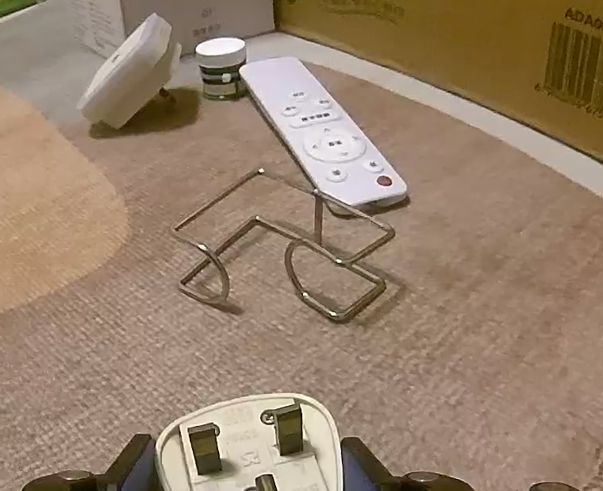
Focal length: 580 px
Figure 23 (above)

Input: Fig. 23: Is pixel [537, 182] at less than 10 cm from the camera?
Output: No
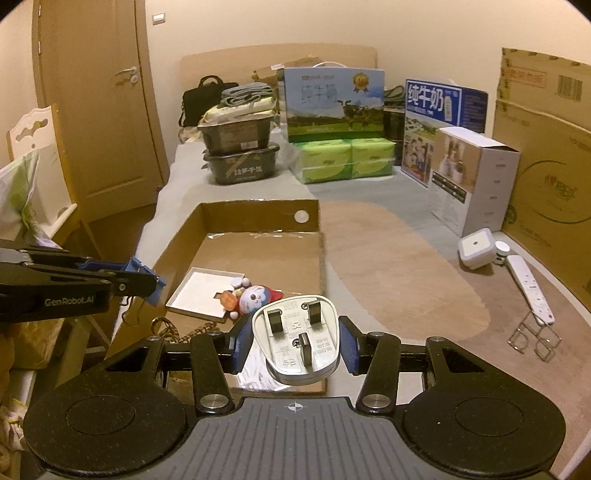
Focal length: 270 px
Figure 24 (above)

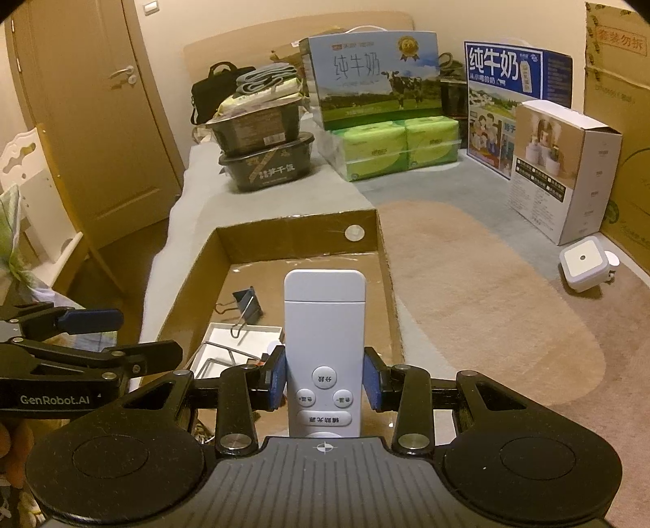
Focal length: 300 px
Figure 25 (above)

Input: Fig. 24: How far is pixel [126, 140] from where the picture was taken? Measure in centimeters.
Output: 150.3 cm
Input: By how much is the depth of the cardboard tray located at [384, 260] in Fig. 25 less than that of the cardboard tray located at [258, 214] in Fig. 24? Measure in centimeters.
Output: 16.2 cm
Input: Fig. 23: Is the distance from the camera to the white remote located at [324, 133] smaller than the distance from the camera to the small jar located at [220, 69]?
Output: Yes
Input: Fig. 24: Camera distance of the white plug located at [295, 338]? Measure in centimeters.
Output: 13.1 cm
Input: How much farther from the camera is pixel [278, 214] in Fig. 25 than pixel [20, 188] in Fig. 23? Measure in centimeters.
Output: 23.0 cm
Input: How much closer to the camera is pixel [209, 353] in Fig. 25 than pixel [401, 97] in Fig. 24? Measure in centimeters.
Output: 105.5 cm
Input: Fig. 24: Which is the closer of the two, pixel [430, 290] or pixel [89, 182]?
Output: Pixel [430, 290]
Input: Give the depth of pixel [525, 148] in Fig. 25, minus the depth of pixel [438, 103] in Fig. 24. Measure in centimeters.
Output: -15.4 cm
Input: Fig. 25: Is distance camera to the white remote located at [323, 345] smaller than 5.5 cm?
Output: No
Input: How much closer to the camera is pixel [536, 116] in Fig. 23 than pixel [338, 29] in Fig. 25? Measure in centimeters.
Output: 84.6 cm
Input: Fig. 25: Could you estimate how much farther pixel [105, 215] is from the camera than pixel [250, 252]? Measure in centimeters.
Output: 117.8 cm
